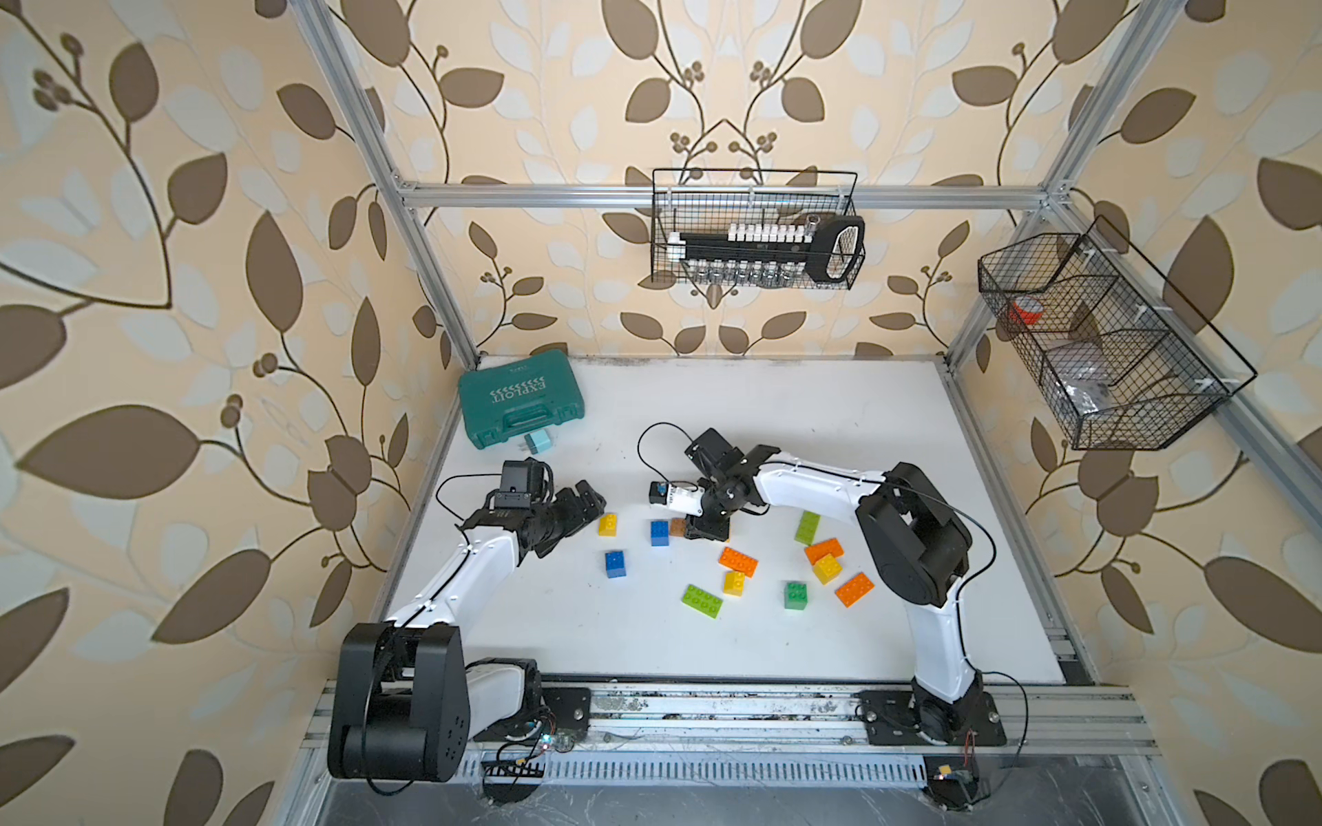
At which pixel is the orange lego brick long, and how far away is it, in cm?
(731, 557), 90.3 cm
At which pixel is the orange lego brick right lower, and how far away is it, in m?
(847, 595), 0.864 m
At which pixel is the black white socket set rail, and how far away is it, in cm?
(830, 248), 85.0 cm
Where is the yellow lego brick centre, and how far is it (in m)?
(732, 585), 0.862 m
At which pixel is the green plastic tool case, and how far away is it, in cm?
(507, 401), 108.5 cm
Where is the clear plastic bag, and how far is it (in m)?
(1082, 369), 0.738 m
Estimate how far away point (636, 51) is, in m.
0.777
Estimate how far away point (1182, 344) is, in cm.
66.5
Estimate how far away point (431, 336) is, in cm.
111.4
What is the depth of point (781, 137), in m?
0.865
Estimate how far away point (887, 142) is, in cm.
88.0
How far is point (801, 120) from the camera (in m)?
0.852
